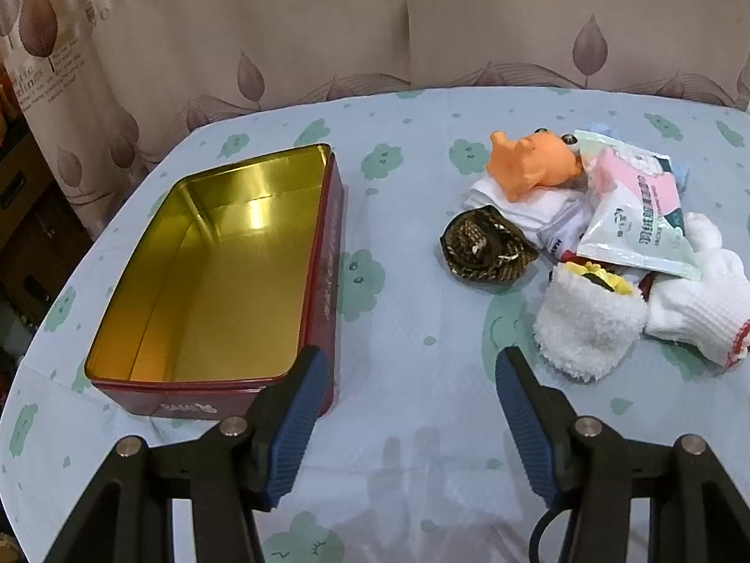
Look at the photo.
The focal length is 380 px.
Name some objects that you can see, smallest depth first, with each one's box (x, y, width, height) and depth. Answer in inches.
1. white fuzzy sock: [535, 264, 112, 117]; 7.3 in
2. white plastic packet: [573, 131, 127, 149]; 8.3 in
3. brown patterned cloth: [440, 206, 98, 77]; 10.1 in
4. orange toy: [486, 131, 97, 71]; 10.5 in

